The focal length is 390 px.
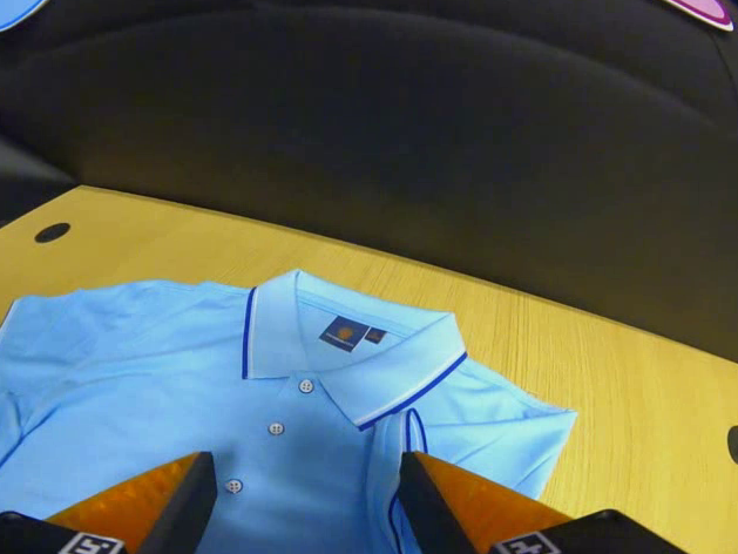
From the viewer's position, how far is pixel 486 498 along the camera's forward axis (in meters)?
0.100

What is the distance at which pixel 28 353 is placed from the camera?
0.201m

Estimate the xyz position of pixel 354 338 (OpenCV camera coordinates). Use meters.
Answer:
(-0.010, 0.053, 0.279)

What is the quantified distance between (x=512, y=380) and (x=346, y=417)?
0.429ft

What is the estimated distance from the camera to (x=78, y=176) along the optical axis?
0.429 metres

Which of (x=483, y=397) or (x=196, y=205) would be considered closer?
(x=483, y=397)

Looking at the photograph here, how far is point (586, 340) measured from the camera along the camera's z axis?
0.303 meters

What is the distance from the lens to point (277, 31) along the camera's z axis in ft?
0.650

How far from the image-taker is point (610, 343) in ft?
0.991

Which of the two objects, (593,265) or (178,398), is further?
(593,265)

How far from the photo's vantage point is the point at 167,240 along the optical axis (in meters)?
0.351

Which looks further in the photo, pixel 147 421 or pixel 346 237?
pixel 346 237

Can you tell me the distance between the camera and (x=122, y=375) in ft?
0.698

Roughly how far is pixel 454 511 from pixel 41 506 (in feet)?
0.736

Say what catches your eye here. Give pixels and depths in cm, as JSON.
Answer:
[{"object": "wooden table", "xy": [610, 367], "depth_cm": 27.5}, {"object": "light blue shirt", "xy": [270, 473], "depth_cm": 17.7}]

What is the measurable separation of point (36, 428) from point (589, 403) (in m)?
0.404

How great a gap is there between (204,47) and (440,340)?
12.46 inches

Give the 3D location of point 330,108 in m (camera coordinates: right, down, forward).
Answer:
(-0.023, -0.140, 0.248)
